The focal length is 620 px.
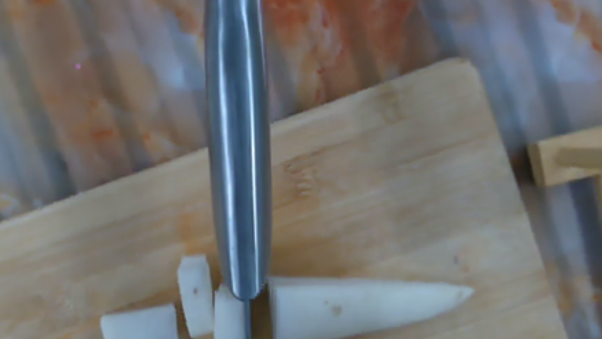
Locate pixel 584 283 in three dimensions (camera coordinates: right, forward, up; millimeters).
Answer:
(140, 326, -56)

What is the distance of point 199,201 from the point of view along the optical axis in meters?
0.298

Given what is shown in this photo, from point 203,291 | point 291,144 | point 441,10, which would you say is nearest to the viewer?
point 203,291

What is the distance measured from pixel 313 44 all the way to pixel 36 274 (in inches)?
6.85

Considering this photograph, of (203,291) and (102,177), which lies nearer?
(203,291)

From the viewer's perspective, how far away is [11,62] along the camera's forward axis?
1.017 feet

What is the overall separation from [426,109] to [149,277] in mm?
151

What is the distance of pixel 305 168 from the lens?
11.82 inches

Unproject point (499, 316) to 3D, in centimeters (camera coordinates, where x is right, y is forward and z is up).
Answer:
(9.3, 30.6, -6.8)

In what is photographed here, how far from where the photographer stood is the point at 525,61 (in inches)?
12.72

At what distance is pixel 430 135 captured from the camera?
30.2 cm

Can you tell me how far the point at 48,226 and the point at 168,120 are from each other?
3.04 inches

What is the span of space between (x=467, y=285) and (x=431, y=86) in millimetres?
95

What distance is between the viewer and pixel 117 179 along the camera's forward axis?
11.76 inches

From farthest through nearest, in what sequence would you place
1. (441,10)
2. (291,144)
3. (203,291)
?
(441,10) > (291,144) > (203,291)

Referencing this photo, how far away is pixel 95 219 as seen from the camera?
0.297 m

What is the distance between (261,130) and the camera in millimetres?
144

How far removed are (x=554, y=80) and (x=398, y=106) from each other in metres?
0.082

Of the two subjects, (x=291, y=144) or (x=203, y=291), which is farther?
(x=291, y=144)

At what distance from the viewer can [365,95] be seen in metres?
0.301

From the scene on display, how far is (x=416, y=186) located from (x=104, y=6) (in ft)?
0.571

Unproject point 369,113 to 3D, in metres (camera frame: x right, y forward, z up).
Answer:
(0.032, 0.301, 0.027)
